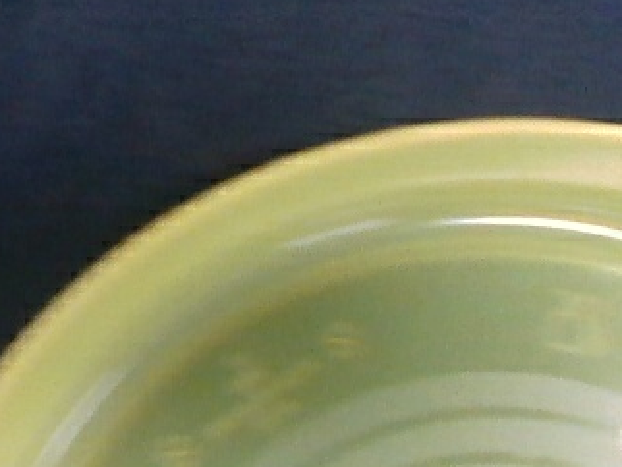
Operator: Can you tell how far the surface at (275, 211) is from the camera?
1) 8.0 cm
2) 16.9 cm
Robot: 2)
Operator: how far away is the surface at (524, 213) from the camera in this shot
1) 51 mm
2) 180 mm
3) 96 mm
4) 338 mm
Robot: 2)
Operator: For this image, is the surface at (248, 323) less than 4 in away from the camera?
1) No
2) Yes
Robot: 1)
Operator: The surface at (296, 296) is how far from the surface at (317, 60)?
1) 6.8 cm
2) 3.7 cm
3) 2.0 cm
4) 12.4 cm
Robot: 2)
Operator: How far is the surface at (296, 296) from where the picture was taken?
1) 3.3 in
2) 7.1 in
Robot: 2)
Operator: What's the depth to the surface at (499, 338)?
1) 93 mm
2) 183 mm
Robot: 2)
